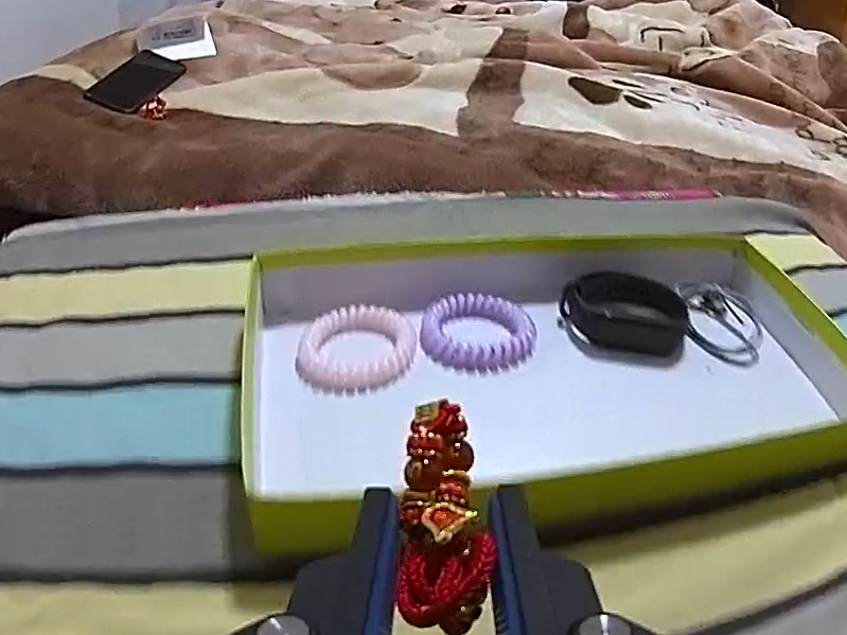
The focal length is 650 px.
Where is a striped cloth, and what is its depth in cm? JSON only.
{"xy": [51, 516], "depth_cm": 20.7}
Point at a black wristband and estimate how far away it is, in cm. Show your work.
Position in the image: (616, 311)
Edge pixels: (560, 303), (688, 322)
Size in the image = √((688 - 560)² + (322 - 303)²) = 129 px
Actual size ≈ 6.5 cm
Depth = focal length × actual size / size in the image = 650 × 6.5 / 129 = 32.8 cm
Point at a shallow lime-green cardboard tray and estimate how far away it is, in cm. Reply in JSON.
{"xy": [292, 526], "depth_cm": 19.6}
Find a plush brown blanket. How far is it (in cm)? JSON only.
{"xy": [339, 81], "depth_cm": 80.6}
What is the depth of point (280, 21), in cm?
102.3
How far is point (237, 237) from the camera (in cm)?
37.2
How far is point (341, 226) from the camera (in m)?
0.39
